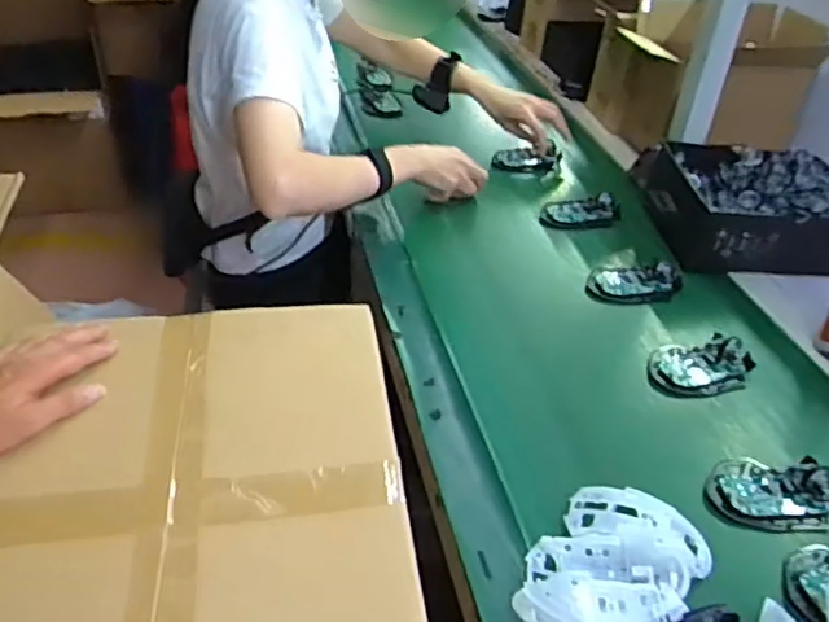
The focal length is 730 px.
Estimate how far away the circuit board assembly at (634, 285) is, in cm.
90.9
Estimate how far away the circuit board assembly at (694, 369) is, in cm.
78.9
